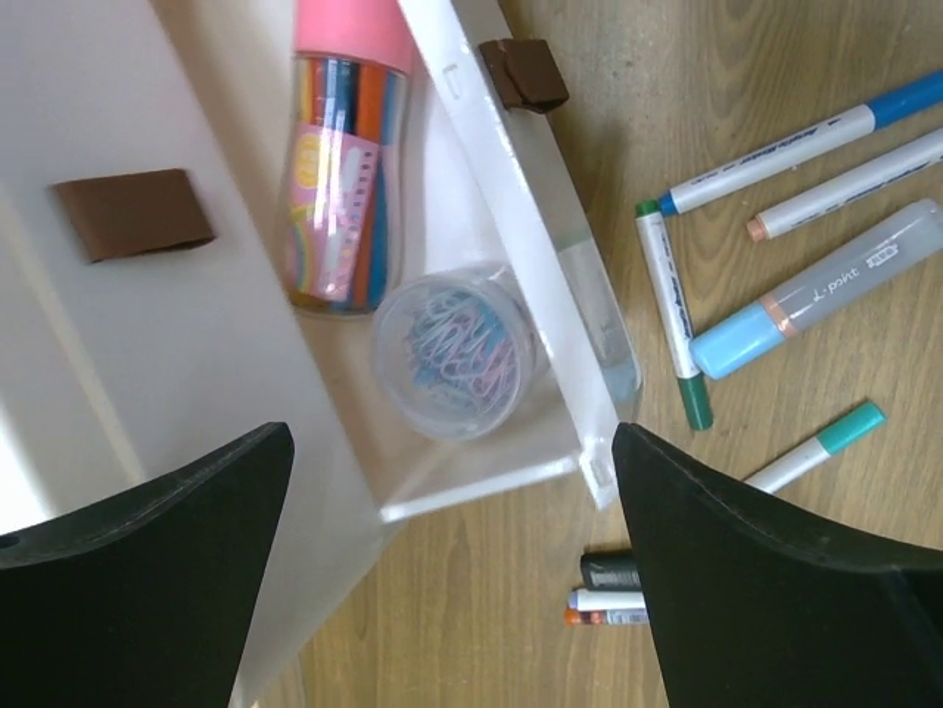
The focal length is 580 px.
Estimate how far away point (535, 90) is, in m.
0.178
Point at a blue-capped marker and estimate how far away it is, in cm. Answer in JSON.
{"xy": [921, 95], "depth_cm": 23.6}
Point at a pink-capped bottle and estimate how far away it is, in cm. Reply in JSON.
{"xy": [351, 43], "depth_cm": 19.2}
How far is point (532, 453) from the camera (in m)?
0.195
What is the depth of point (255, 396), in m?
0.173
